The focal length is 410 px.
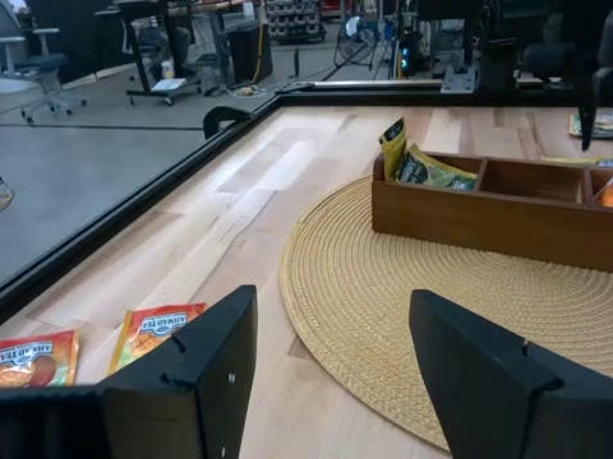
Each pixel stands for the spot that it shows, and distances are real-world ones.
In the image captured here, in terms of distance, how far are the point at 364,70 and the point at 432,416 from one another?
403.7 centimetres

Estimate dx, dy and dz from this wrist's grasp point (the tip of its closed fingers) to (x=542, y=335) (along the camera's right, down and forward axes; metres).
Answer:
(0.135, 0.045, 0.142)

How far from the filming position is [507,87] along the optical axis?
606 mm

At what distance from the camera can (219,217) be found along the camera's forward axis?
41.5 centimetres

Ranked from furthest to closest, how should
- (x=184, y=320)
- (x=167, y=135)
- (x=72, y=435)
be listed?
(x=167, y=135) → (x=184, y=320) → (x=72, y=435)

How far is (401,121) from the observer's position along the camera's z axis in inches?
14.02

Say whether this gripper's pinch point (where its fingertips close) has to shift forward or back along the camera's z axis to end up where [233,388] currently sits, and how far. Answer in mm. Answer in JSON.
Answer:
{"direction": "back", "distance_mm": 32}

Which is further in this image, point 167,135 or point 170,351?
point 167,135

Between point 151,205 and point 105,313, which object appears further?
point 151,205

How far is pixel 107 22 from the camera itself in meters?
4.236

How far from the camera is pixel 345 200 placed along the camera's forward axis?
1.363ft

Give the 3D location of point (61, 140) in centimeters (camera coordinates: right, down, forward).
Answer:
(-206.5, -74.9, 344.3)

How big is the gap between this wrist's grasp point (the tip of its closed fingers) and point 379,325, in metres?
0.173

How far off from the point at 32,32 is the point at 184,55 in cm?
127.5

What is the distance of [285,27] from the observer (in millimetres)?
4754

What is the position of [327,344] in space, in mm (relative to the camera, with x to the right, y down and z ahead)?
(13, 73, 262)

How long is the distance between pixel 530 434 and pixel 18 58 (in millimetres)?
4535

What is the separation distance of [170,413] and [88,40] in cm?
499.5

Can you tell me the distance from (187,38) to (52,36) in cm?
122.3

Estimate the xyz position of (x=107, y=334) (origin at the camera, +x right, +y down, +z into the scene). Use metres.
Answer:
(-0.141, 0.075, 0.290)

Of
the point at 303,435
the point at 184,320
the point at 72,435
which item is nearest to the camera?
the point at 72,435

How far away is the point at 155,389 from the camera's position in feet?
0.183

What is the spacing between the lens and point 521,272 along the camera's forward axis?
11.93 inches

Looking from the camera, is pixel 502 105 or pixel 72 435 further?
pixel 502 105

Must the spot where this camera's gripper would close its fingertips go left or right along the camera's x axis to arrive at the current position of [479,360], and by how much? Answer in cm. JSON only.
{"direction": "right", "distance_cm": 2.3}

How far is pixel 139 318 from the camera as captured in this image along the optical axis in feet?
0.956

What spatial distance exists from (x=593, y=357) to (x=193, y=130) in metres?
3.351
